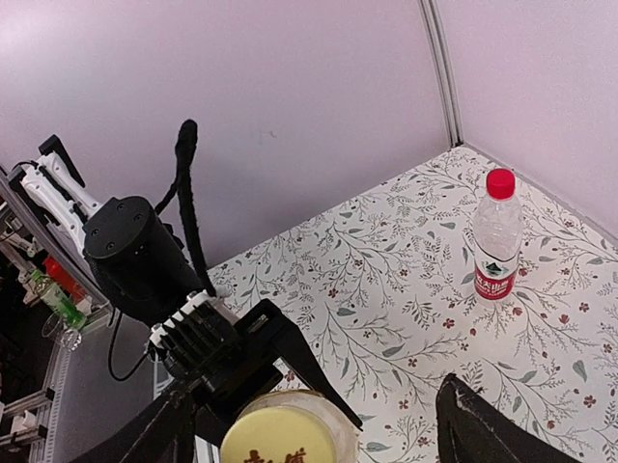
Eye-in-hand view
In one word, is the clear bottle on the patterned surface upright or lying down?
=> Upright
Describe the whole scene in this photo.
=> A black robotic gripper reaches over a white surface decorated with a pattern of leafy sprigs and small red flowers. A clear bottle stands further back near a pale wall, and a rounded object with an orange-yellow top is close to the camera. On the left, more robot hardware and some colourful items can be seen beyond the edge of the surface.
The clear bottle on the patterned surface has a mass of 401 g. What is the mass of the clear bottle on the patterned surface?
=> The clear bottle has a mass of 401 g.
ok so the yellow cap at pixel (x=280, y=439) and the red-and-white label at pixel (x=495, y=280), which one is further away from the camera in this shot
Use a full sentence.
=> Between the yellow cap at pixel (x=280, y=439) and the red-and-white label at pixel (x=495, y=280), the greater distance from the camera belongs to the red-and-white label.
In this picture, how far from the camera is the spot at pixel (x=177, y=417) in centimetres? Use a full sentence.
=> Relative to the camera, the spot at pixel (x=177, y=417) sits at a depth of 7.1 centimetres.
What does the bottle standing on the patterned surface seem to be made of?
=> Clear plastic
